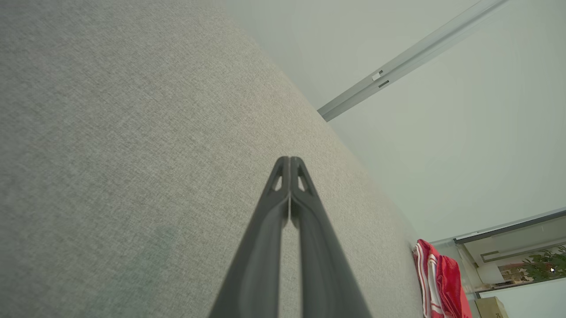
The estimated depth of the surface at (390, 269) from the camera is 350 mm.
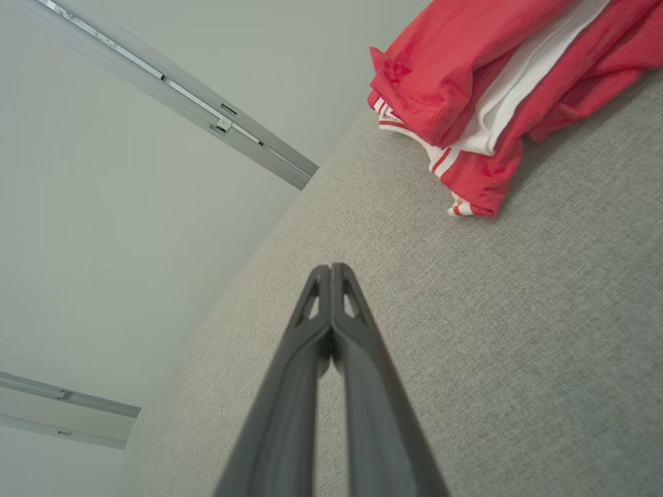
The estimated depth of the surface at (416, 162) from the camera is 279 mm.
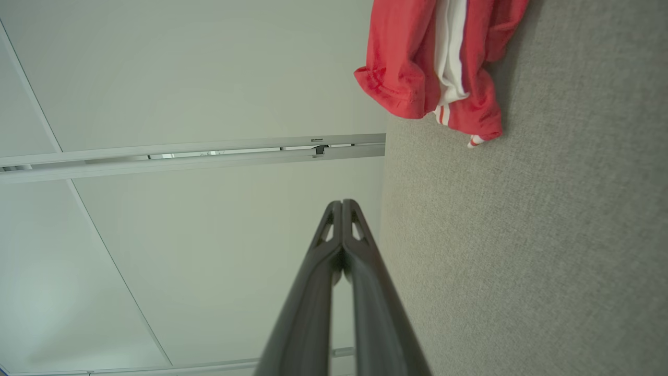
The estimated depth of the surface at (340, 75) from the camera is 714 mm.
